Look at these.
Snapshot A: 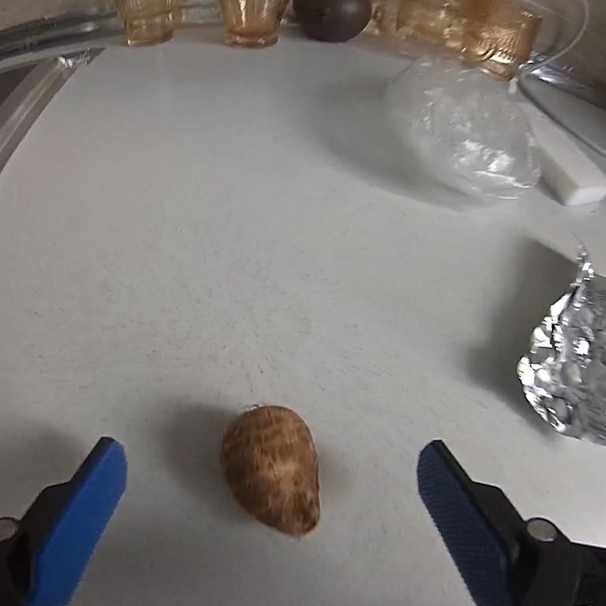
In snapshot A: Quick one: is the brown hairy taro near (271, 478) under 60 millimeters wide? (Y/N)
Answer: Y.
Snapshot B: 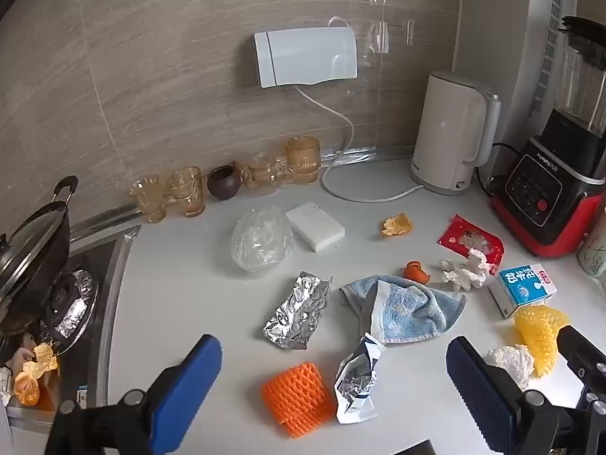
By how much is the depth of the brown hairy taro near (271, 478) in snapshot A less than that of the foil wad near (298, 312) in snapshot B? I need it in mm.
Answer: 267 millimeters.
